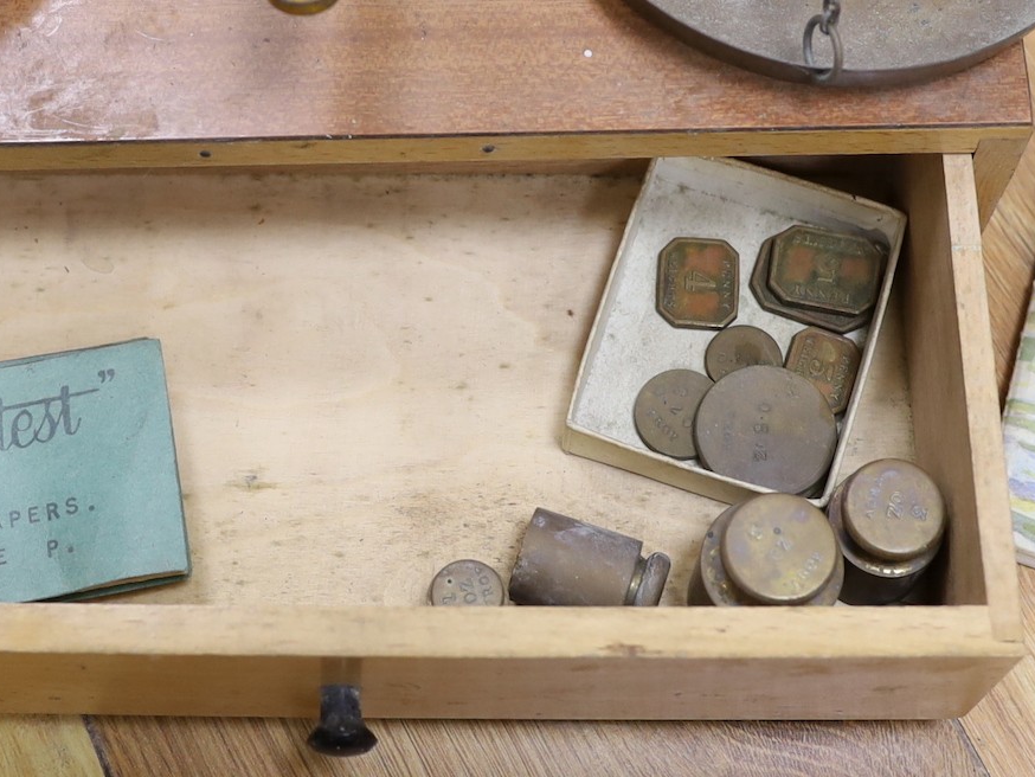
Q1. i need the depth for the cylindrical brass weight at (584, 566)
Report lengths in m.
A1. Approximately 0.401 m.

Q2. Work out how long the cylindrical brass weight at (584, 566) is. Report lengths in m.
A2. Approximately 0.029 m.

